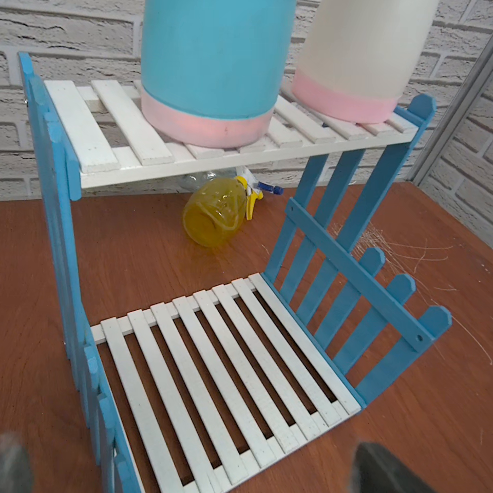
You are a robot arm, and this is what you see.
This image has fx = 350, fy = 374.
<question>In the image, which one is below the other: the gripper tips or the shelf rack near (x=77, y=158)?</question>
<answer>The gripper tips.</answer>
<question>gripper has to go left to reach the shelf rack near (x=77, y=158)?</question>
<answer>Yes.</answer>
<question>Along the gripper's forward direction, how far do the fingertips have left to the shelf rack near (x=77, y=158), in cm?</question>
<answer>11.1 cm.</answer>
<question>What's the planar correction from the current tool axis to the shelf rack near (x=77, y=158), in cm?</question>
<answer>5.8 cm left, then 5.4 cm up.</answer>
